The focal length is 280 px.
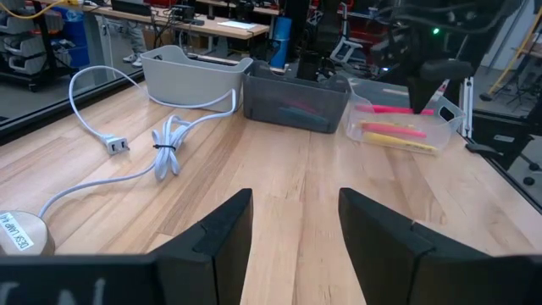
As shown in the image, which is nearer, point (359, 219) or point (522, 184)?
point (359, 219)

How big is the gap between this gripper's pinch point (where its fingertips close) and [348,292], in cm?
17.5

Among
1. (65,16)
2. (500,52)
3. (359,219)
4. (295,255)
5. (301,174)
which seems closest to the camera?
(359,219)

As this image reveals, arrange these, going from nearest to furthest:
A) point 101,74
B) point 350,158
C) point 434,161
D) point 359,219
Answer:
1. point 359,219
2. point 350,158
3. point 434,161
4. point 101,74

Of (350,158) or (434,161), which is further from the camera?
(434,161)

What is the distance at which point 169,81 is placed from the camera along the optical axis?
0.503m

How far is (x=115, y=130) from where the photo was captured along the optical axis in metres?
0.420

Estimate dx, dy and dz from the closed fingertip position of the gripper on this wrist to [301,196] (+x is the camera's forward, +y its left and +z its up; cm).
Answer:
(23.6, -2.6, -3.4)

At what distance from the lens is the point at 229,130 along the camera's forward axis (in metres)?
0.474

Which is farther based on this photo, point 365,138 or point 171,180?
point 365,138

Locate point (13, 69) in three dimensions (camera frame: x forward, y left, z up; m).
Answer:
(2.412, 2.309, 0.755)

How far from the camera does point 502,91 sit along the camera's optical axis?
4472 mm

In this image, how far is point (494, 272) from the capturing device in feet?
0.134

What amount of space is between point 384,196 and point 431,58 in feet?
0.736

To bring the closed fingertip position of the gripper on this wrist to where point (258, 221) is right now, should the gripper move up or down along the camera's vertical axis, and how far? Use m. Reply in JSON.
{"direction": "down", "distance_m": 0.053}

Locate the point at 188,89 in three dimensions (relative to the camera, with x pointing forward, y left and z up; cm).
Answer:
(50.6, 15.7, 12.1)

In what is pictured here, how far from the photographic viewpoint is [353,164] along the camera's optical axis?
1.409 ft

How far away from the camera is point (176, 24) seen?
188.2cm

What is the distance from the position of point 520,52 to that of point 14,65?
273.18 inches

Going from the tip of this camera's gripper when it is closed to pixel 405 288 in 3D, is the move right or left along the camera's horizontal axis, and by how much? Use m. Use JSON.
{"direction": "right", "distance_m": 0.021}

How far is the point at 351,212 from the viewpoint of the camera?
92 mm

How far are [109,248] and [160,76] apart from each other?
13.74 inches

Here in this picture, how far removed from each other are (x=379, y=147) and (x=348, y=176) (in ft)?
0.447

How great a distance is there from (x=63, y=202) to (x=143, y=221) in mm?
90

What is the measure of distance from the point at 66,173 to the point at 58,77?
122.46 inches

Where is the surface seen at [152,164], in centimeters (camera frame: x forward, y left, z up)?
(33.2, 14.8, -1.2)

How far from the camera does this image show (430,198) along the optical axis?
14.99 inches
